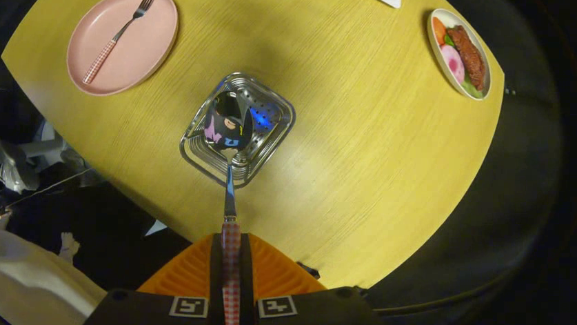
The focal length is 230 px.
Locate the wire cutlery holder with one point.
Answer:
(262, 116)

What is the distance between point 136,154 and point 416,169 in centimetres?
43.6

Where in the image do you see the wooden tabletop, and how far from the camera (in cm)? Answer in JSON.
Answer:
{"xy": [338, 121], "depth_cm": 29.6}

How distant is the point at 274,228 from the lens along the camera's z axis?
321 mm

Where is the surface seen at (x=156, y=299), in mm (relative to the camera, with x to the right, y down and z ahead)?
(-45, 61, 59)

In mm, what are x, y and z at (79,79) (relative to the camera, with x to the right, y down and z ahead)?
(-306, -145, 209)

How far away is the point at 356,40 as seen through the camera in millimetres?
275

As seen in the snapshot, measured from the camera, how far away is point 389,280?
16.07 inches

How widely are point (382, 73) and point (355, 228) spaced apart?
0.272 metres

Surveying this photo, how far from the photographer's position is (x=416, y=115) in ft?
1.033

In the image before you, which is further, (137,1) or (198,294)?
(137,1)

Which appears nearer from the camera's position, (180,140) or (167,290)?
(167,290)

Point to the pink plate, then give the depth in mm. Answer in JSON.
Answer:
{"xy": [123, 41], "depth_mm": 216}

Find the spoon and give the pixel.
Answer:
[229, 197]

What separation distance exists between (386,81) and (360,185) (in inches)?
7.07

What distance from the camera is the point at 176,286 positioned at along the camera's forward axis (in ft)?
0.256

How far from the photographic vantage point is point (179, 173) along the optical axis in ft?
0.934

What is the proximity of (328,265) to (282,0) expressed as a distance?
0.487m

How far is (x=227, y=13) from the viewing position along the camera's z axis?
239 millimetres

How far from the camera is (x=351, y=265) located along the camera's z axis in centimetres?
36.8
